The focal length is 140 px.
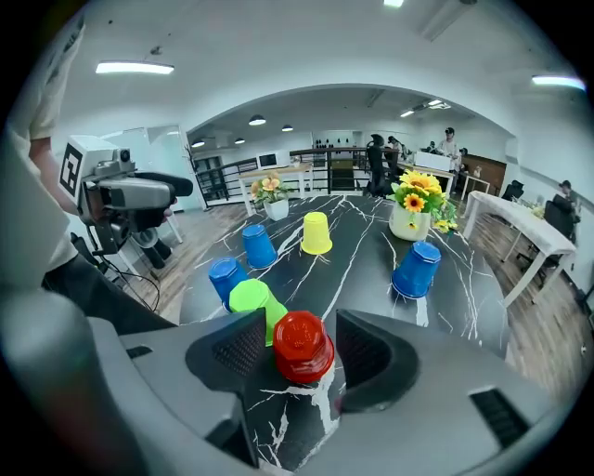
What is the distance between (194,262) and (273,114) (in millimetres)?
4686

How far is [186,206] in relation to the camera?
10.840 feet

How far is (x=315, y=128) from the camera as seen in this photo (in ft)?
12.279

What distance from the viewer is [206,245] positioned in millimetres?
1813

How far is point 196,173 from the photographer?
2858 mm

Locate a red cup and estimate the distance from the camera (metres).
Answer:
(302, 348), 0.100 metres

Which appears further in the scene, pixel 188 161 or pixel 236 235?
pixel 188 161

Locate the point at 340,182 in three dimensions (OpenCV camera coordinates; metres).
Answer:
(0.936, -1.373, 3.090)

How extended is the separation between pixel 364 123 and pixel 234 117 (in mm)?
4212

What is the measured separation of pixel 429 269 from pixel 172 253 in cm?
274.1

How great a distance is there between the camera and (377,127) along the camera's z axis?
3.569m

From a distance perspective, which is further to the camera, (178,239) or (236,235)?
(178,239)

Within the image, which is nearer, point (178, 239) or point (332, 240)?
point (332, 240)

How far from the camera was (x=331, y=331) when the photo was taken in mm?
176

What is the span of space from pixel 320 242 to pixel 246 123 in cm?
536.3

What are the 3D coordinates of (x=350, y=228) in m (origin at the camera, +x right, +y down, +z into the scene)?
(0.146, -0.037, 0.396)

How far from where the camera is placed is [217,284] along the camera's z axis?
0.184 meters

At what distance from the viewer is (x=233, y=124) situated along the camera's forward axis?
357.4 cm
